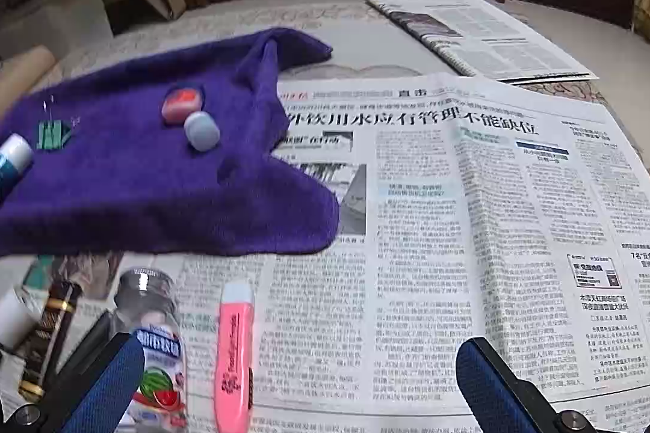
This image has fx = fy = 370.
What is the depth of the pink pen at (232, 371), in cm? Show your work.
Physical size ~ 1.6 cm
Edge pixels: (215, 371), (252, 371)
Size in pixels = 252 - 215 = 37 px
Depth = focal length * physical size / size in pixels = 370 * 1.6 / 37 = 16.0 cm
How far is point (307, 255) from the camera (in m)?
0.202
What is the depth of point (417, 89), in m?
0.285
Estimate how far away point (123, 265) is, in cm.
21.2
